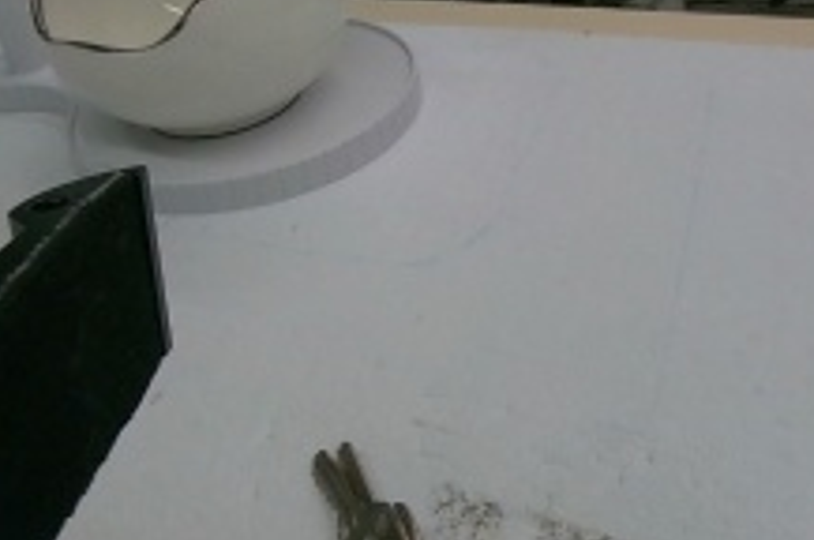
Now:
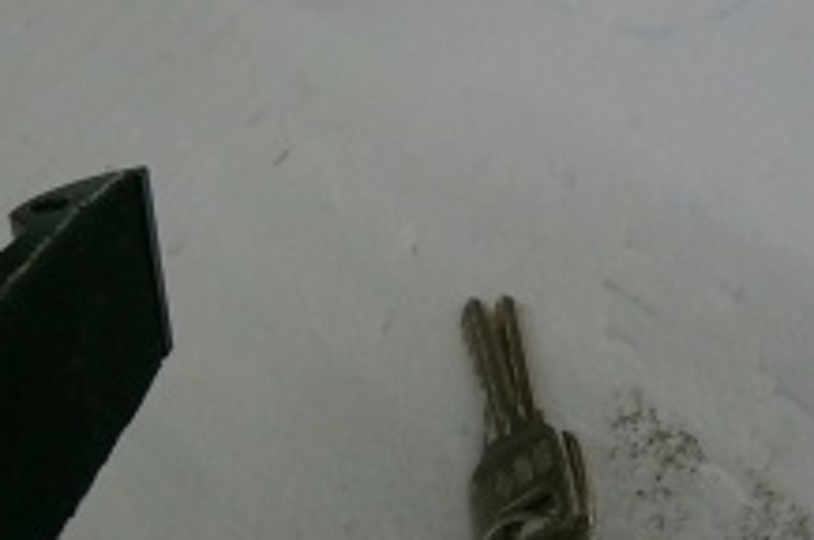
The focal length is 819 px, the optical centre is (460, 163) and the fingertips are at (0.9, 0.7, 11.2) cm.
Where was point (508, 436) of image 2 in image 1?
[357, 527]
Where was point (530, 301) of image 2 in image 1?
[363, 446]
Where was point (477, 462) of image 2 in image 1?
out of view
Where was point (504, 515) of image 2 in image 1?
out of view
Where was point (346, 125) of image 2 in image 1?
[206, 365]
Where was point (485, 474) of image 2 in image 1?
out of view
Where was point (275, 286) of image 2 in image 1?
[161, 486]
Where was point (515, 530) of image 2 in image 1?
out of view
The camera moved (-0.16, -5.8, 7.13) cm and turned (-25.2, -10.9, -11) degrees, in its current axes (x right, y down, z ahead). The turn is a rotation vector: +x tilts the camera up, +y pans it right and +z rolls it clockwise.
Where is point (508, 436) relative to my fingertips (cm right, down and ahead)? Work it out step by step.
Match in image 1: (357, 527)
Lens distortion: small
Without the rotation = (357, 527) rotated by (25.2, 10.9, 11) degrees = (489, 136)
Disparity in y = 136 - 436 = -300 px
Pixels from centre = 136 - 163 = -27 px
Depth = (focal length × move down - pixels from centre × move ahead) / disparity = (819 × (-5.8) - (-27) × 7.13) / (-300) = (-4750.2 - (-192.51)) / (-300) = -4557.69 / (-300) = 15.2 cm
Right of the camera = (x - centre x) × depth / focal length = (508 - 460) × 15.2 / 819 = 0.9 cm
Down from the camera = (y - centre y) × depth / focal length = (436 - 163) × 15.2 / 819 = 5.1 cm
From the fingertips = (right, down, depth) - fingertips = (0.9, 5.1, 15.2) - (0.9, 0.7, 11.2) = (0.0, 4.4, 4.0) cm
Between the fingers? no
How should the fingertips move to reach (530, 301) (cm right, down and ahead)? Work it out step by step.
Match in image 1: (363, 446)
Lens distortion: small
Without the rotation = (363, 446) rotated by (25.2, 10.9, 11) degrees = (506, 68)
Disparity in y = 68 - 301 = -233 px
Pixels from centre = 68 - 163 = -95 px
Depth = (focal length × move down - pixels from centre × move ahead) / disparity = (819 × (-5.8) - (-95) × 7.13) / (-233) = (-4750.2 - (-677.35)) / (-233) = -4072.85 / (-233) = 17.5 cm
Right of the camera = (x - centre x) × depth / focal length = (530 - 460) × 17.5 / 819 = 1.5 cm
Down from the camera = (y - centre y) × depth / focal length = (301 - 163) × 17.5 / 819 = 2.9 cm
From the fingertips = (right, down, depth) - fingertips = (1.5, 2.9, 17.5) - (0.9, 0.7, 11.2) = (0.6, 2.2, 6.3) cm
Between the fingers? no
